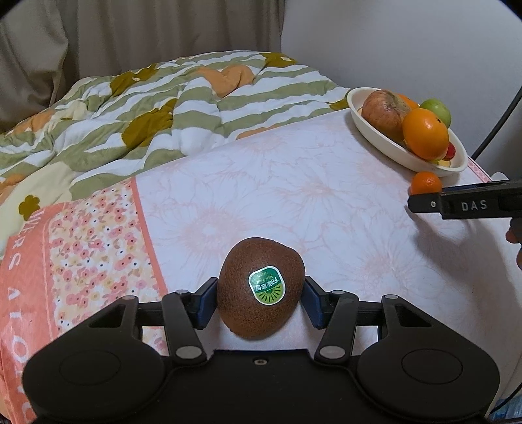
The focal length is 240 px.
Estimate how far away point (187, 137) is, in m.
0.482
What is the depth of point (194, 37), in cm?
95.5
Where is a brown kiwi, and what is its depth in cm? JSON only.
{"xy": [259, 289], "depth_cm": 12.6}
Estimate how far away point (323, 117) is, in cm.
31.6
